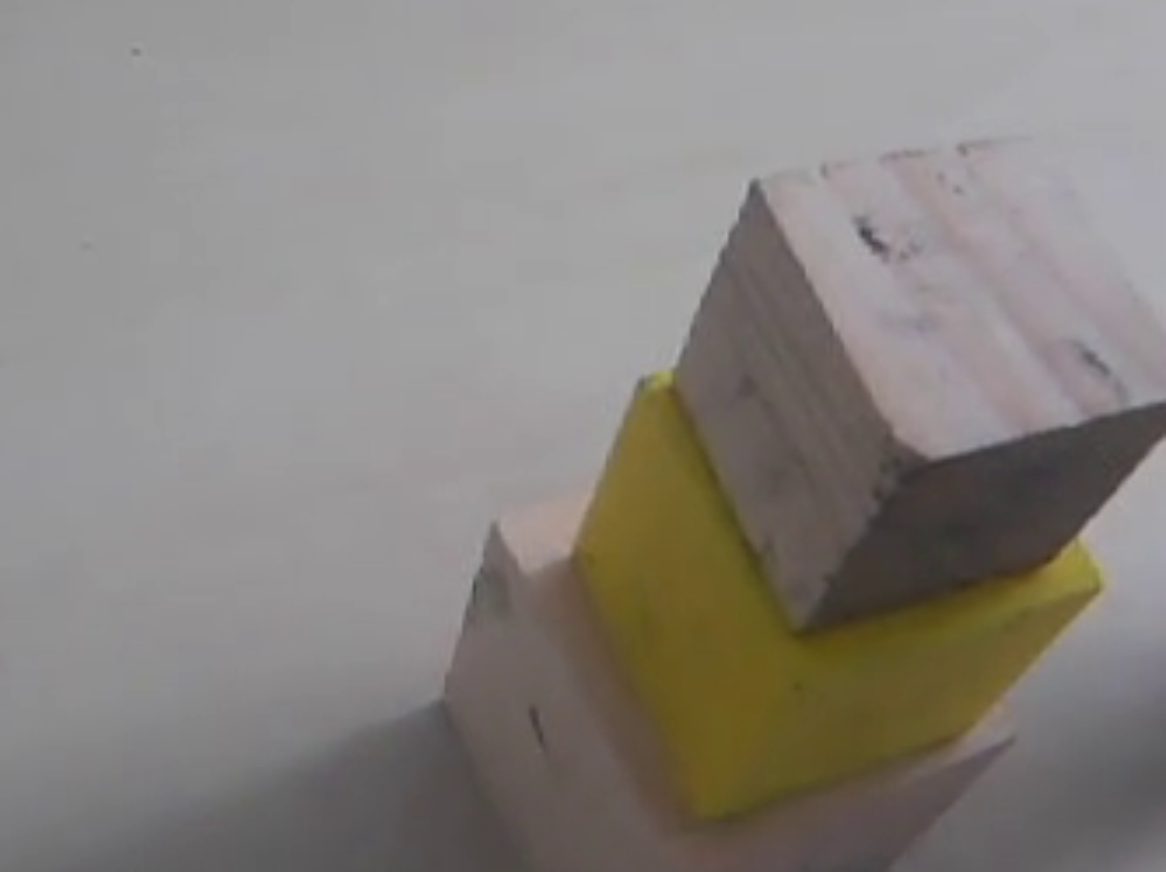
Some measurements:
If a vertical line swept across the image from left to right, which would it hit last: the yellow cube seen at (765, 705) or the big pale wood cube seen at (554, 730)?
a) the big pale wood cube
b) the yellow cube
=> b
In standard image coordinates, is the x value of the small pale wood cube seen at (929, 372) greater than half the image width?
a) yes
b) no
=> a
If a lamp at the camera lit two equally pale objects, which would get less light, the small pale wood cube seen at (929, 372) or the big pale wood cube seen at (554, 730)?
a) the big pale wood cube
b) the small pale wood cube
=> a
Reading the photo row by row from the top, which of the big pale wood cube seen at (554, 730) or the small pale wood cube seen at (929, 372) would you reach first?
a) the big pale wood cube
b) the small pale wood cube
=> b
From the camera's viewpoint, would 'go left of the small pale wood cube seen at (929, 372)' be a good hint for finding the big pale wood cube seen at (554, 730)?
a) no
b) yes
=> b
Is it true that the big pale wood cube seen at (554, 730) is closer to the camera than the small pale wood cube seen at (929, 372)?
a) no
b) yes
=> a
